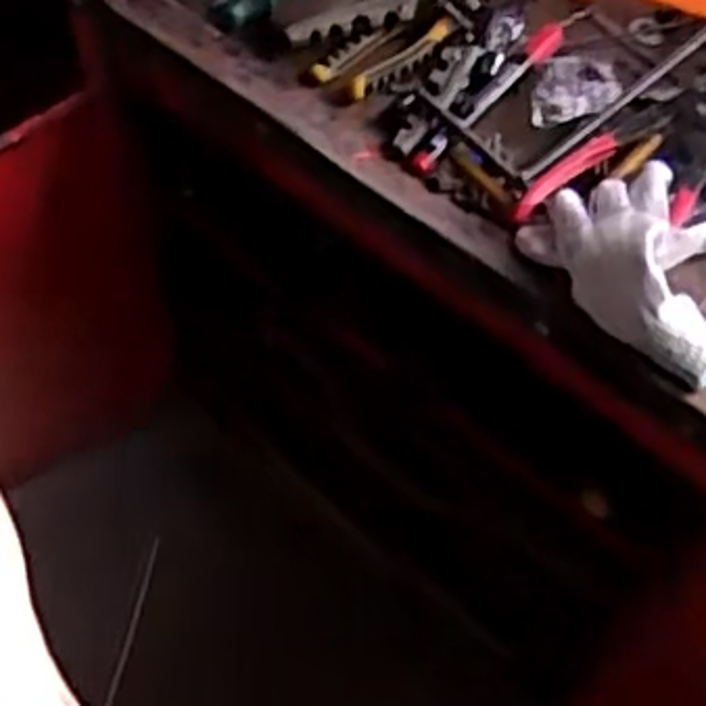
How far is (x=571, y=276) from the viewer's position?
69.2 cm

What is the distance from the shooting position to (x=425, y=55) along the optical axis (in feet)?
2.587

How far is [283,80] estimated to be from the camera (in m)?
0.791

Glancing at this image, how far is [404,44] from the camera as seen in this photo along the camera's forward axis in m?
0.793

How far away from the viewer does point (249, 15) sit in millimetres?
787

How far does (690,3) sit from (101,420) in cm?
71.6

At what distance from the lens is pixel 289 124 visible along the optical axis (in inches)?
30.07

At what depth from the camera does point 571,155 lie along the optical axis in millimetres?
728

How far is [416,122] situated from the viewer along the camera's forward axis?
75.4 cm

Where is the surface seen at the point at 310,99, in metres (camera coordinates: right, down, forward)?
(-0.029, -0.171, 0.781)

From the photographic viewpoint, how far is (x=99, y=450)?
124.9cm

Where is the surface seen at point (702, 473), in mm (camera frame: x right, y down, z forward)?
(202, 67, 706)

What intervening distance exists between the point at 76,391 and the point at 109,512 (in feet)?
0.497

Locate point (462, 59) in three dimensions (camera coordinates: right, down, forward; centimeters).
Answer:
(7.3, -19.6, 77.8)
